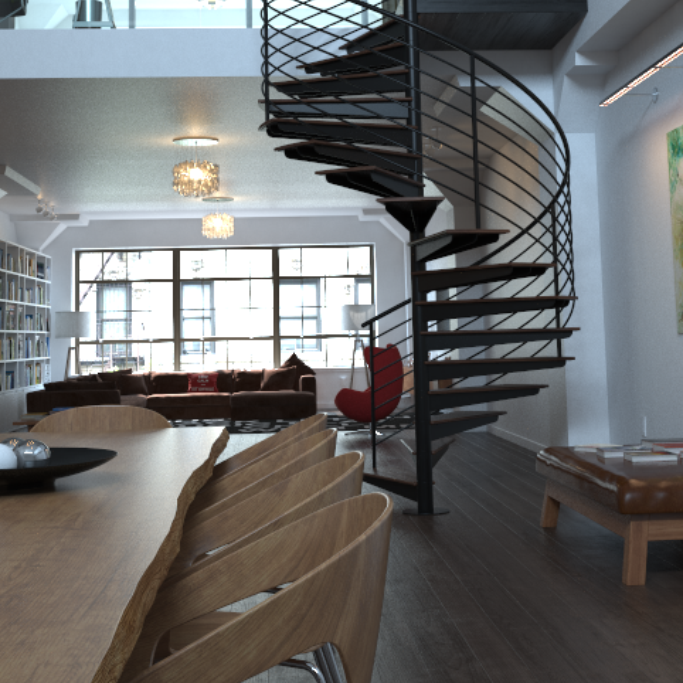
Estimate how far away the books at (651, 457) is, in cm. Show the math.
Opposite edges: (623, 457), (678, 457)
True span ≈ 27.2 cm
Span in pixels = 678 − 623 = 55 px
Focal length ≈ 1260 px
Distance = focal length × true span ÷ span in pixels = 1260 × 27.2 ÷ 55 = 623.1 cm
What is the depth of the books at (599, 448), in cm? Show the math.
Opposite edges: (570, 447), (622, 449)
True span ≈ 28.1 cm
Span in pixels = √((622 − 570)² + (449 − 447)²) = 52 px
Distance = focal length × true span ÷ span in pixels = 1260 × 28.1 ÷ 52 = 680.9 cm
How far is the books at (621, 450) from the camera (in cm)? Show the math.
Opposite edges: (599, 451), (652, 450)
True span ≈ 27.5 cm
Span in pixels = √((652 − 599)² + (451 − 450)²) = 53 px
Distance = focal length × true span ÷ span in pixels = 1260 × 27.5 ÷ 53 = 653.8 cm
